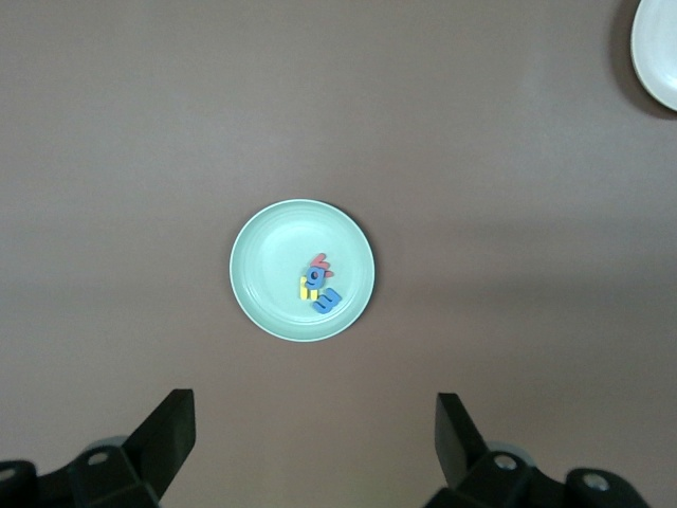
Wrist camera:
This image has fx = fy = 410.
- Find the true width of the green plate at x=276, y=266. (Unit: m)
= 0.200
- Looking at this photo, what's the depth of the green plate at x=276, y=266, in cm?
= 58.5
